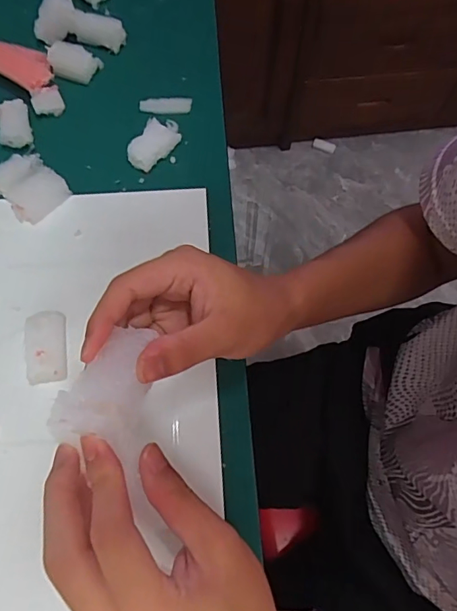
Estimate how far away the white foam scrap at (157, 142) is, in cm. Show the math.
Edges: (173, 121), (135, 169)
Actual span ≈ 5.7 cm
Apparent span = sqrt((173 - 135)^2 + (169 - 121)^2) = 61 px
Focal length ≈ 480 px
Depth = focal length * actual span / apparent span = 480 * 5.7 / 61 = 44.9 cm
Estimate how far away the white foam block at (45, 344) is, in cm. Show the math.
Edges: (44, 311), (46, 383)
Actual span ≈ 5.6 cm
Apparent span = sqrt((46 - 44)^2 + (383 - 311)^2) = 72 px
Depth = focal length * actual span / apparent span = 480 * 5.6 / 72 = 37.3 cm
